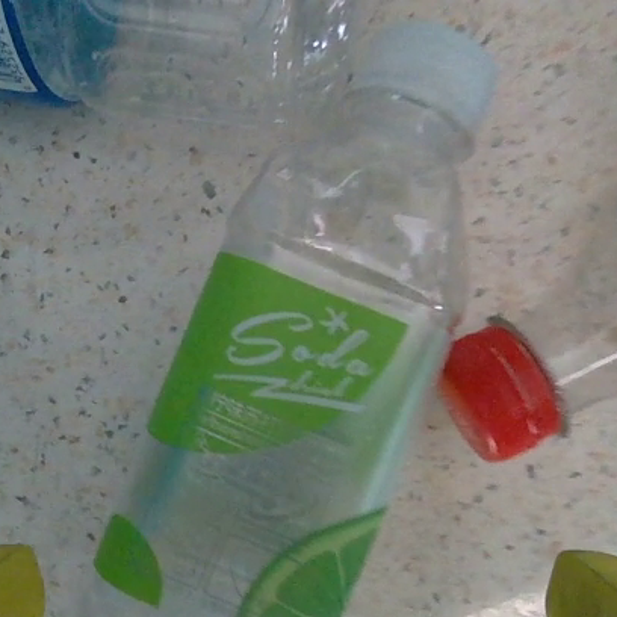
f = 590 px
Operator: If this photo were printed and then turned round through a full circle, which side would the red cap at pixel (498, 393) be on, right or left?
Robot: right
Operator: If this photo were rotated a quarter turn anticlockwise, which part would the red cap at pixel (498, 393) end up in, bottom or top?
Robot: top
